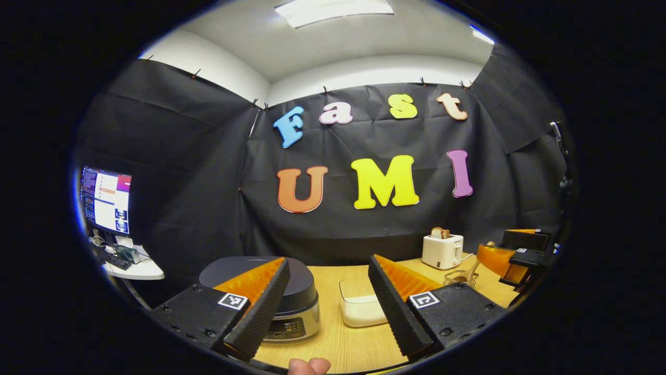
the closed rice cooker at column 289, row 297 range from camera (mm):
179
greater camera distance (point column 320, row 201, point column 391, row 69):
point column 391, row 69
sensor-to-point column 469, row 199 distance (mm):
615
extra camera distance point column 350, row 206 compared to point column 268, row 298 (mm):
725
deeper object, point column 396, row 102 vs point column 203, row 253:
point column 396, row 102
